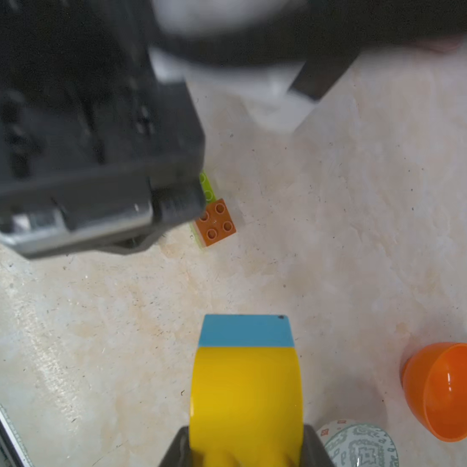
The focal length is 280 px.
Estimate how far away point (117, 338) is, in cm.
26.5
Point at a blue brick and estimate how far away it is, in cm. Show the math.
Location: (247, 330)
Edge pixels: (201, 330), (291, 331)
Span in pixels = √((291 − 201)² + (331 − 330)²) = 90 px
True span ≈ 3.0 cm
Distance = focal length × true span / span in pixels = 280 × 3.0 / 90 = 9.3 cm
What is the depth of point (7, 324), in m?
0.24
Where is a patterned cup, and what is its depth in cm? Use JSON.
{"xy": [362, 462], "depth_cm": 30.6}
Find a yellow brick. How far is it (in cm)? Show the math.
Location: (245, 387)
Edge pixels: (189, 425), (302, 427)
Span in pixels = √((302 − 189)² + (427 − 425)²) = 113 px
True span ≈ 3.1 cm
Distance = focal length × true span / span in pixels = 280 × 3.1 / 113 = 7.7 cm
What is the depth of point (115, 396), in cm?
26.7
